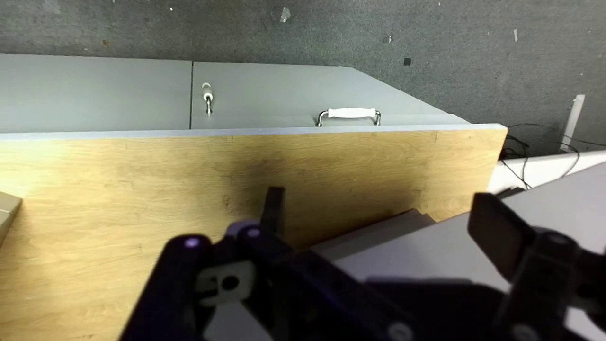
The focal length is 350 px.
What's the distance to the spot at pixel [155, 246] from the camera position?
It's 23.7 in away.
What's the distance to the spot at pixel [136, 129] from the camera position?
It's 23.2 in away.
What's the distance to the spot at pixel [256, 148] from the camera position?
It's 22.7 in away.
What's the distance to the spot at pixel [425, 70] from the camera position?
It's 61.1 in away.
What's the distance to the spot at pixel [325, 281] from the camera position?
It's 3.5 in away.
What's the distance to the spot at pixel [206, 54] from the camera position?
It's 50.4 in away.
